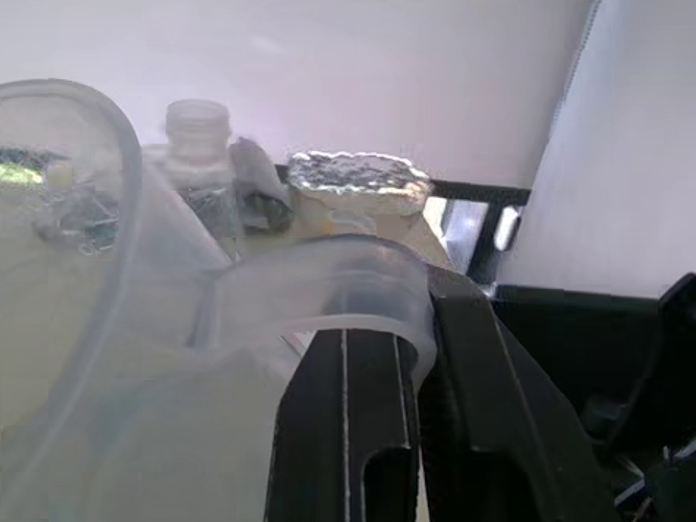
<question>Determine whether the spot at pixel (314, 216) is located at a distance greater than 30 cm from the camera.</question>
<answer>yes</answer>
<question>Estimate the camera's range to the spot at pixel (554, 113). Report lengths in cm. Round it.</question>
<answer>89 cm</answer>
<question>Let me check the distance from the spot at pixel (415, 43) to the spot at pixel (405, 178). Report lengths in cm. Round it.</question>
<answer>26 cm</answer>
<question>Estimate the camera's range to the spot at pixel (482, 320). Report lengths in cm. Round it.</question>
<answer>8 cm</answer>
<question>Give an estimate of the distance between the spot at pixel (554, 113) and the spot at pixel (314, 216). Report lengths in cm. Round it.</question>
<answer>49 cm</answer>
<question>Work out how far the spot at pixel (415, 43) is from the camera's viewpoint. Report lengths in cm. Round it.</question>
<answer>80 cm</answer>
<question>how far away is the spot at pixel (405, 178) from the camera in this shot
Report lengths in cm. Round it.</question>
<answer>66 cm</answer>
